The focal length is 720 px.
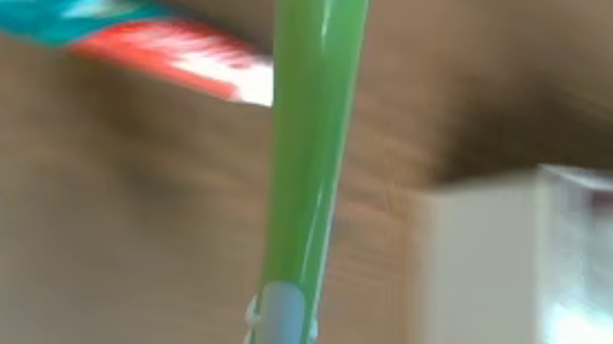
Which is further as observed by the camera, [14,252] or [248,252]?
[248,252]

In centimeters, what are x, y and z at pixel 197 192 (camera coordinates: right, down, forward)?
(-4.7, 0.9, 30.3)

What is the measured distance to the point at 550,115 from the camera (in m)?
0.386

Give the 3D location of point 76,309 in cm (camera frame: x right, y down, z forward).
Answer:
(-9.2, 5.5, 27.8)

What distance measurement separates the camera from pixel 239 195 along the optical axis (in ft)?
1.021

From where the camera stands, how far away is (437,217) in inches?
13.27

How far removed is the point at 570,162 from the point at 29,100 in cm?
27.2

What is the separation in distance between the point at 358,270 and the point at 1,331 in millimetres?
156

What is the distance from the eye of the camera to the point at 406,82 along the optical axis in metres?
0.352

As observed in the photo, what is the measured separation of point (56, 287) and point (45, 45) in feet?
0.321

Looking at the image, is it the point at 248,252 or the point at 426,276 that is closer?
the point at 248,252

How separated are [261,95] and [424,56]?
0.094m

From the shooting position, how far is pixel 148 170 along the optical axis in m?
0.295

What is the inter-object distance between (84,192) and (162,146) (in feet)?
0.123

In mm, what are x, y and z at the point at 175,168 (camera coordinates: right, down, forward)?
(-56, -1, 300)

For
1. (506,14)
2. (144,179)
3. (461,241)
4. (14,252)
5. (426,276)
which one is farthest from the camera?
(506,14)

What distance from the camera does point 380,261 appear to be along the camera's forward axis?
13.24 inches

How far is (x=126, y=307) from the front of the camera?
0.286 m

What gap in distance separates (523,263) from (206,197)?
0.426 feet

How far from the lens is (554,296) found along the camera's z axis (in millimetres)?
259

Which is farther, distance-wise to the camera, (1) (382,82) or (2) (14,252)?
(1) (382,82)

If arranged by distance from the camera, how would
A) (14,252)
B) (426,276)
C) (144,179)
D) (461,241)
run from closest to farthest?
(14,252), (144,179), (461,241), (426,276)

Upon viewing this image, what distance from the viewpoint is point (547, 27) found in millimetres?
392
